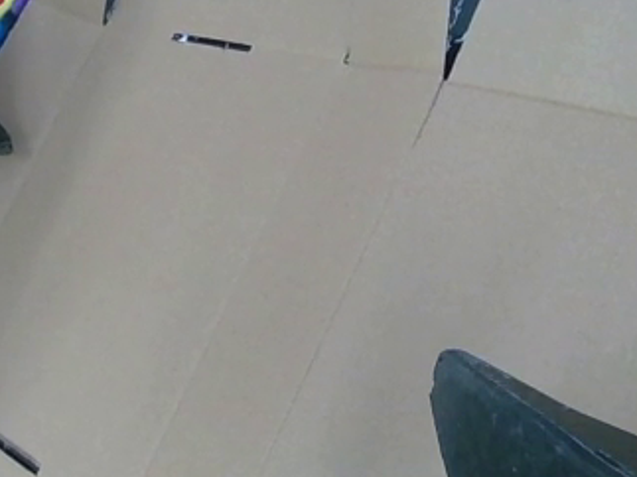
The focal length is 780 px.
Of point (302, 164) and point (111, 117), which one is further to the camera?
point (111, 117)

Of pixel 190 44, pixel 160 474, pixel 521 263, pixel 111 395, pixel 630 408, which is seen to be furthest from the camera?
pixel 190 44

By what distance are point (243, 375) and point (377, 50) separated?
17.4cm

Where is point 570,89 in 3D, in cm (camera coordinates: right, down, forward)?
(10.6, -6.3, 34.7)

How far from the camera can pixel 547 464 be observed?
10.2cm

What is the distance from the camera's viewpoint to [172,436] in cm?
35.9

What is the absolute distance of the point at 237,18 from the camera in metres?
0.45

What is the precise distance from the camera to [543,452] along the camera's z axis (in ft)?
0.34

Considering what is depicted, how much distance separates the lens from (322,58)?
1.341ft

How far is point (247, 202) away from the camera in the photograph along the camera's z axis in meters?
0.39

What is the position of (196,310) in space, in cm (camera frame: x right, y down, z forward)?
(-6.1, 3.6, 38.0)

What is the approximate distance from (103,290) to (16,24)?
21.3 centimetres

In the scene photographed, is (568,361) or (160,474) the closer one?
(568,361)

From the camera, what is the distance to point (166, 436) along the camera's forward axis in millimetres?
359

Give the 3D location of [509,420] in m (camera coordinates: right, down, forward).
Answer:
(0.027, 0.026, 0.114)

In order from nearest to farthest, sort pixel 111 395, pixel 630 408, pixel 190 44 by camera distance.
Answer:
pixel 630 408 → pixel 111 395 → pixel 190 44

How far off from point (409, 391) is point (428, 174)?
0.324 ft

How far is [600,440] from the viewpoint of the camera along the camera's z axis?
3.99 inches

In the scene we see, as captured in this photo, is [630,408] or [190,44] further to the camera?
[190,44]

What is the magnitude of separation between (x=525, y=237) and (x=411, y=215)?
51mm

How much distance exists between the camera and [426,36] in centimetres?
38.7

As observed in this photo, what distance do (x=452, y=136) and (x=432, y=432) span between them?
132mm
